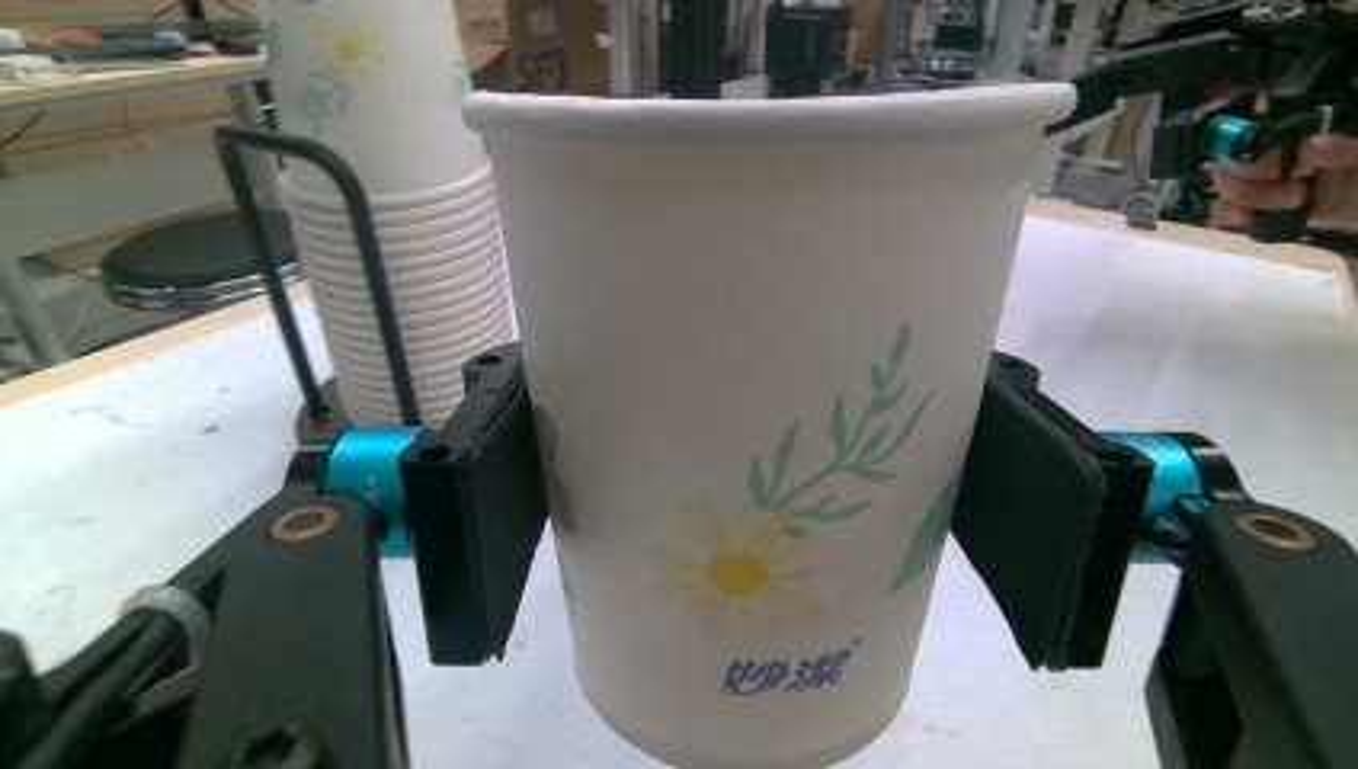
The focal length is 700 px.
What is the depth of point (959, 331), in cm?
6.9
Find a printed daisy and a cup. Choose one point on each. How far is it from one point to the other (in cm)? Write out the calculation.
Printed daisy: pixel (731, 578), depth ≈ 7.6 cm
Cup: pixel (760, 245), depth ≈ 5.8 cm
Offset in the image plane ≈ 3.3 cm
Depth offset = 7.6 - 5.8 = 1.8 cm
Straight-line distance = √(offset in the image plane² + depth offset²) = √(3.3² + 1.8²) = 3.8 cm
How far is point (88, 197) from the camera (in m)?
1.435
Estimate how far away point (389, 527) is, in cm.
7.6
